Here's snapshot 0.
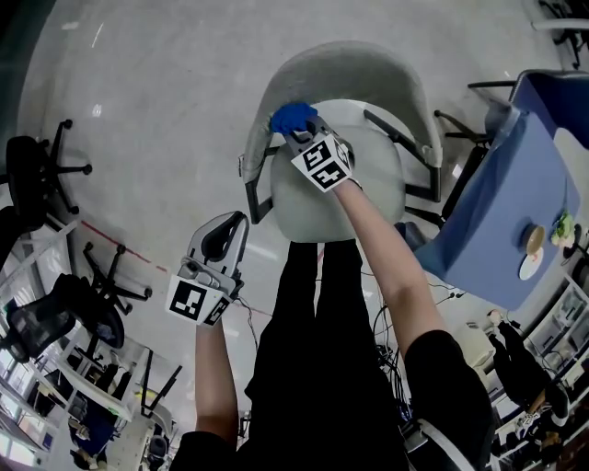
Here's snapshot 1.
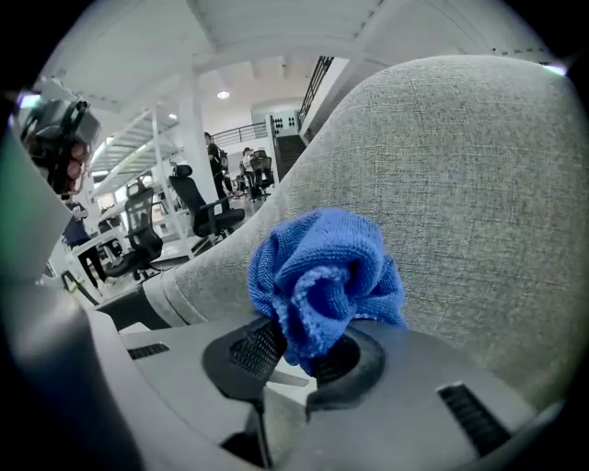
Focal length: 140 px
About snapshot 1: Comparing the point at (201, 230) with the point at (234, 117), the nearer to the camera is the point at (201, 230).
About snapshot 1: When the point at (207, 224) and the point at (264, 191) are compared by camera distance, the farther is the point at (264, 191).
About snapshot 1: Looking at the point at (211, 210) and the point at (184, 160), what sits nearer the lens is the point at (211, 210).
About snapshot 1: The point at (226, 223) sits 4.6 feet from the camera.
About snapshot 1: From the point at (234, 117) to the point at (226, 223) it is 26.4 feet.
